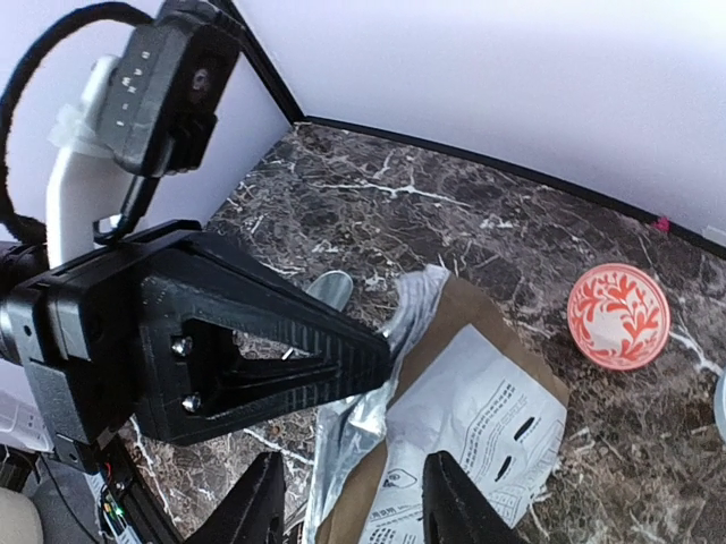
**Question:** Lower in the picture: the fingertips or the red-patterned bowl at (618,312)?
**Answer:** The fingertips.

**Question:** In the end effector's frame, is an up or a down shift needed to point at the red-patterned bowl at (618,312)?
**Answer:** down

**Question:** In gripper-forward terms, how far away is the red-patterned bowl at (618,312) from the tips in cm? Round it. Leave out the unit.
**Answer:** 25

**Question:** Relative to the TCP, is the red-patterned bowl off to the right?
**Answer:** Yes.

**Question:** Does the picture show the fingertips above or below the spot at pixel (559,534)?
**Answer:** Above.

